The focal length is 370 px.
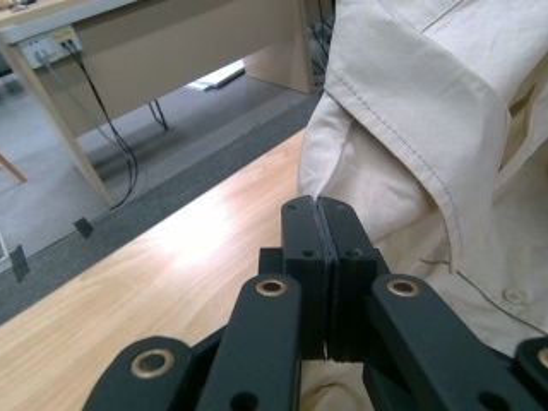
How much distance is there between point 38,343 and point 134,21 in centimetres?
132.8

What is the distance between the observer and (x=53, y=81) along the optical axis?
1.242 metres

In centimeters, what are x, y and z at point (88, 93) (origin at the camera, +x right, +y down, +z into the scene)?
(-65.7, -39.7, 132.1)

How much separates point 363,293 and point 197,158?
1725mm

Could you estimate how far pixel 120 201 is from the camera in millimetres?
1599

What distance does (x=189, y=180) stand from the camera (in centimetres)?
162.1

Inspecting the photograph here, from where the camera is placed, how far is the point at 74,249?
1.423 metres

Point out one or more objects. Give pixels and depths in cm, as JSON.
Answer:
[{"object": "sleeve fabric", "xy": [432, 103], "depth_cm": 13.1}]

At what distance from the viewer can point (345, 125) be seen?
14.1 cm

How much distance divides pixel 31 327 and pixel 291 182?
26.9 centimetres

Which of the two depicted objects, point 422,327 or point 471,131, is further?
point 471,131

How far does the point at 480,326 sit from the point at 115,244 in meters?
1.373

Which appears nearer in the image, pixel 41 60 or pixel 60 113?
pixel 41 60

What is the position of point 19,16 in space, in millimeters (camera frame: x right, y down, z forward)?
(-767, -572, 1127)

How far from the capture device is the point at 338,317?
3.10 inches

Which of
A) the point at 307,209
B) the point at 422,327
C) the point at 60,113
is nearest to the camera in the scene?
the point at 422,327

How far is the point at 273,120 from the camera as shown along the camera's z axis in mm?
1887

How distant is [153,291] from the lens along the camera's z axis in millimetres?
317
